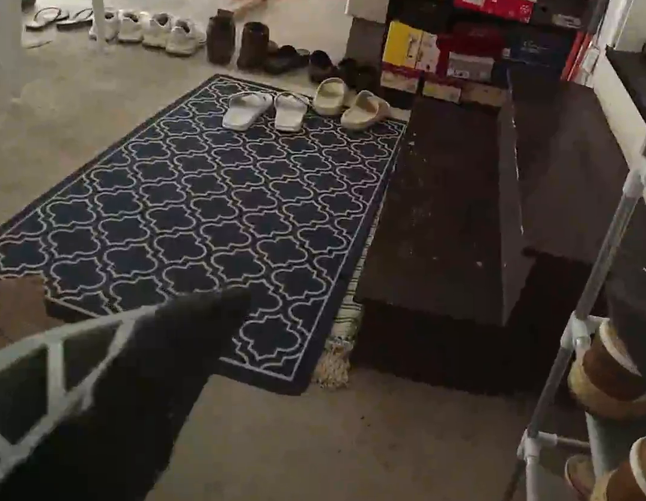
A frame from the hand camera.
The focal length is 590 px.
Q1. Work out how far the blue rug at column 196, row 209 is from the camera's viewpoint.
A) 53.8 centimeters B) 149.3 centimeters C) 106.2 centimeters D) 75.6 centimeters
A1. B

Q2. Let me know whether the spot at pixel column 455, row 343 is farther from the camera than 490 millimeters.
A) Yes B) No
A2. A

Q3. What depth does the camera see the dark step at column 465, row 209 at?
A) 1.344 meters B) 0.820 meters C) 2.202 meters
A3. A

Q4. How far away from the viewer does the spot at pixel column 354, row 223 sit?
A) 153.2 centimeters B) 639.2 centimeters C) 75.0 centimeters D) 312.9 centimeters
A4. A

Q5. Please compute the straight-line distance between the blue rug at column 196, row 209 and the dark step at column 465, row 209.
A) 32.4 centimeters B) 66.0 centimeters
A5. B

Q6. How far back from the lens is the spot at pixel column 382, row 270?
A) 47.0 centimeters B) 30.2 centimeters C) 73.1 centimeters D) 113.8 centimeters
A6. D

